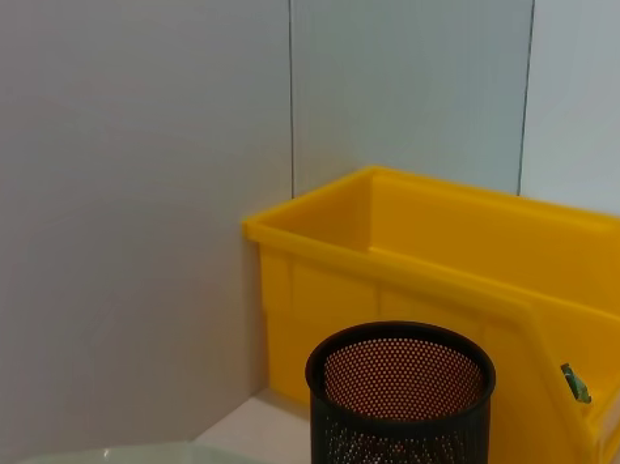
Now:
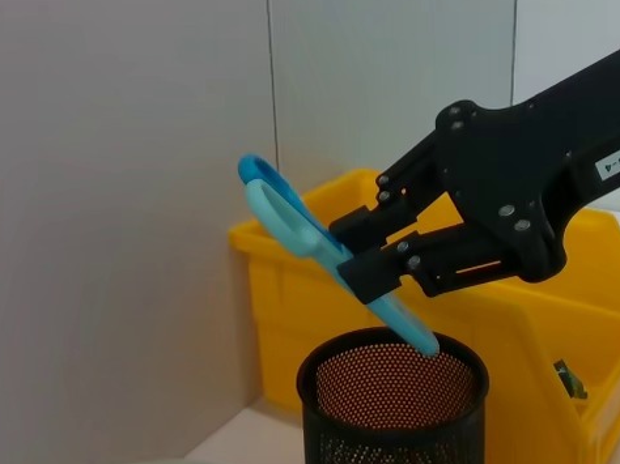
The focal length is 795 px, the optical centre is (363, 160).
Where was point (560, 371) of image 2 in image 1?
[566, 374]
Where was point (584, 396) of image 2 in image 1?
[587, 400]
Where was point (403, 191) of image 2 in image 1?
moved
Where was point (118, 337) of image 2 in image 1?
[131, 321]
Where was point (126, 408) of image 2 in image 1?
[135, 391]
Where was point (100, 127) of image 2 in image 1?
[122, 113]
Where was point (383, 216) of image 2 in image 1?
moved
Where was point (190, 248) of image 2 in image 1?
[204, 237]
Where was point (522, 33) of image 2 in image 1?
[539, 38]
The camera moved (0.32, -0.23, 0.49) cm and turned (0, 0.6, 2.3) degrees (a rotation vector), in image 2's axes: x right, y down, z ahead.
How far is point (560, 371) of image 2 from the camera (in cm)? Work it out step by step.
Same point in image 1: (566, 374)
Lens distortion: small
Corrected for the turn = (566, 374) rotated by (0, -0.6, -2.3) degrees = (566, 365)
Shift in x = 566 - 560 = 6 px, too small to triangulate
Depth ≈ 45.0 cm
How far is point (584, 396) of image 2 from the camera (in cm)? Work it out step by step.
Same point in image 1: (587, 400)
Lens distortion: small
Corrected for the turn = (587, 400) rotated by (0, -0.6, -2.3) degrees = (587, 390)
Shift in y = 390 - 396 = -6 px, too small to triangulate
Depth ≈ 45.9 cm
